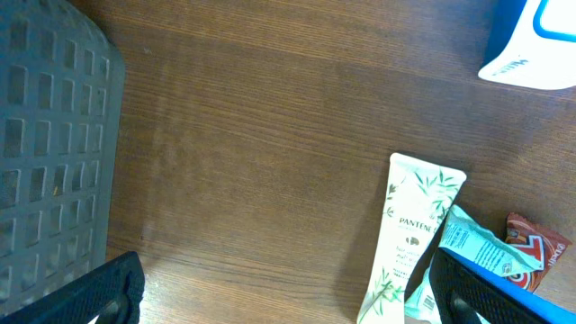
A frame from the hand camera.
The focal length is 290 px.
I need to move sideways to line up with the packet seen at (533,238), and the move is 246 millimeters to the right.
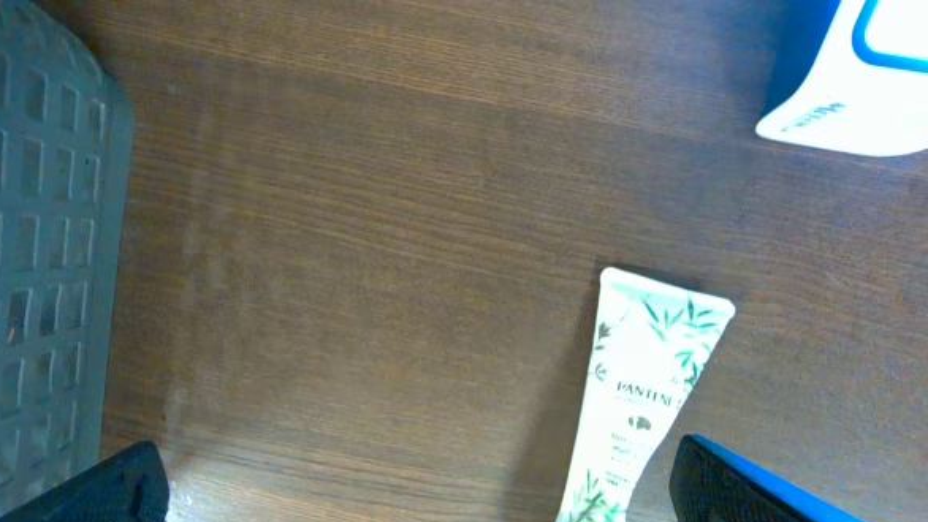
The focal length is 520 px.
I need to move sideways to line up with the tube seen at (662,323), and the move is 138 millimeters to the right.
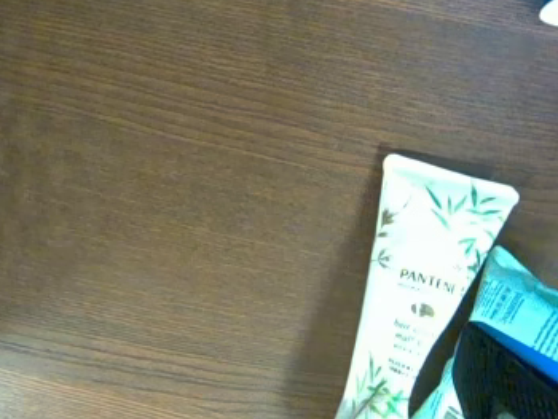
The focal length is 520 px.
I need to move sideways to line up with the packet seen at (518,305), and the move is 177 millimeters to the right.
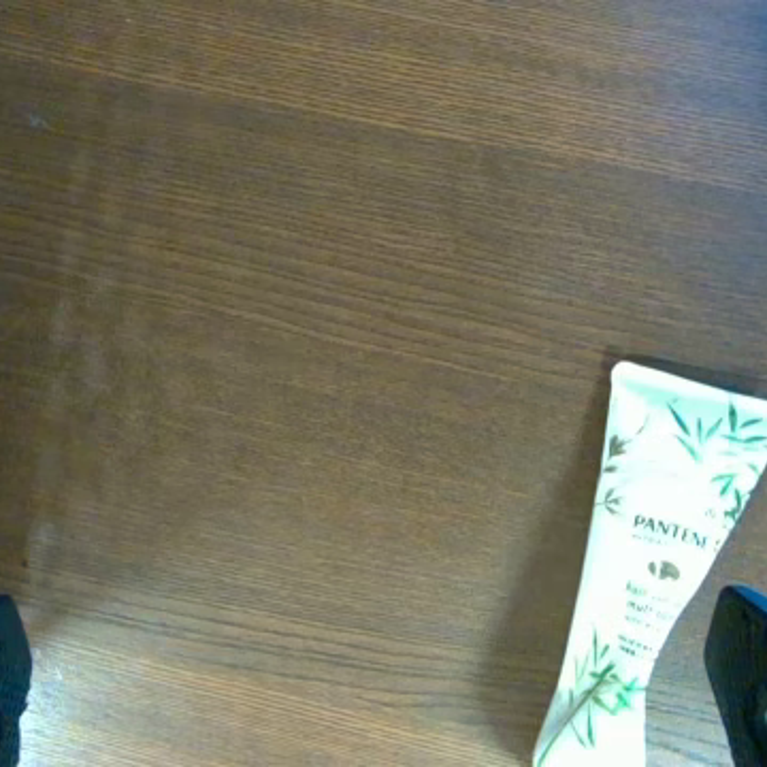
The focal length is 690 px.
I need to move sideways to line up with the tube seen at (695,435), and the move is 138 millimeters to the right.
